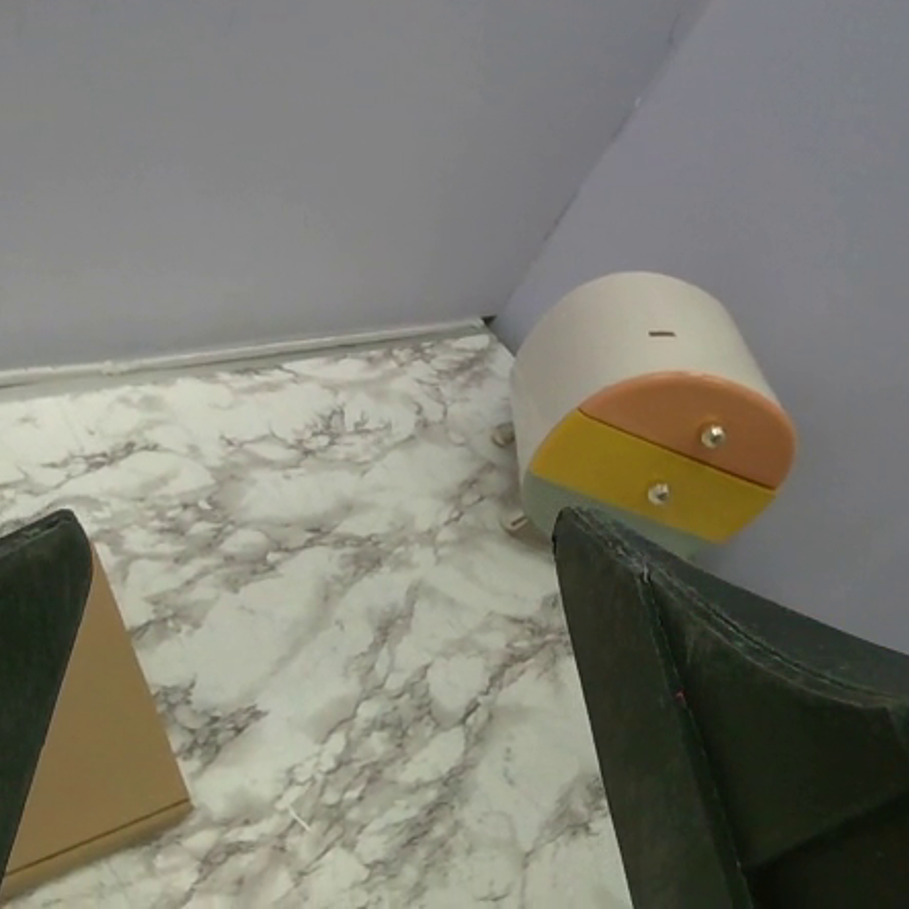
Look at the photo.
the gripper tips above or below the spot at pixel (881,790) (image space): above
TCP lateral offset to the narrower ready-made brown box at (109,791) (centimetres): 14 to the left
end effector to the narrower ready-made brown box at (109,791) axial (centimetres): 6
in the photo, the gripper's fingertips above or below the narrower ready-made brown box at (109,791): above
